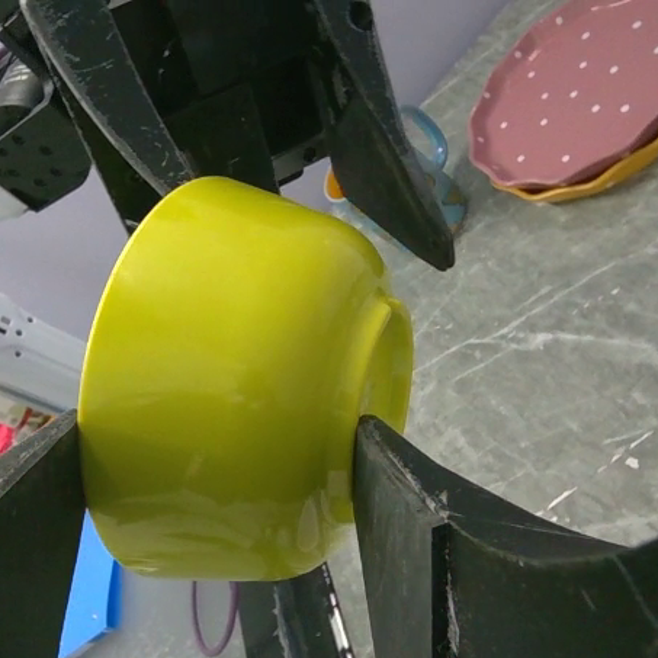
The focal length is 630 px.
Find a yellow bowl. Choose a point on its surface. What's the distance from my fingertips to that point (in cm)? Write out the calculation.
Where the fingertips would meet: pixel (225, 425), depth ≈ 14.9 cm
Yellow bowl: pixel (253, 334), depth ≈ 12.9 cm
Forward = object depth − fingertip depth = 12.9 − 14.9 = -2.0 cm
Right of the fingertips ≈ 0.7 cm
Down from the fingertips ≈ -2.1 cm
Total distance = √(forward² + right² + down²) = √((-2.0)² + 0.7² + (-2.1)²) = 3.0 cm
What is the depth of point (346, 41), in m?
0.19
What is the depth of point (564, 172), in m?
0.50
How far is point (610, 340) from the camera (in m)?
0.44
